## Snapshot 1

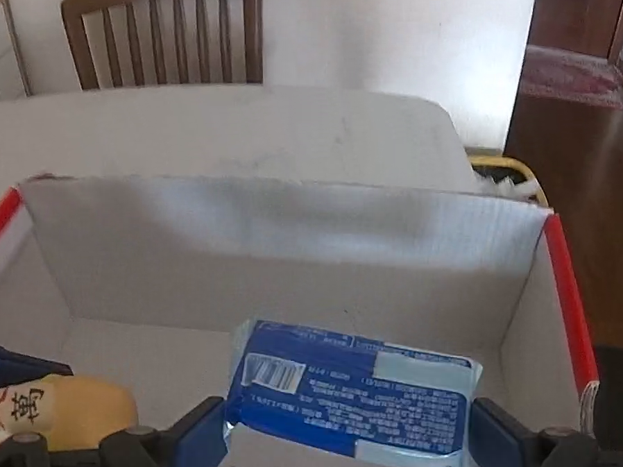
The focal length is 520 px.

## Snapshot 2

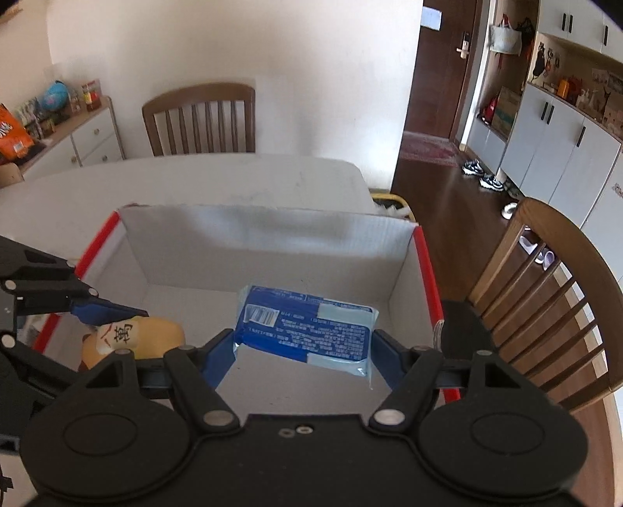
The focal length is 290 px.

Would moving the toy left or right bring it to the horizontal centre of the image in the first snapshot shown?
right

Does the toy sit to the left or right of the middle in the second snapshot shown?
left

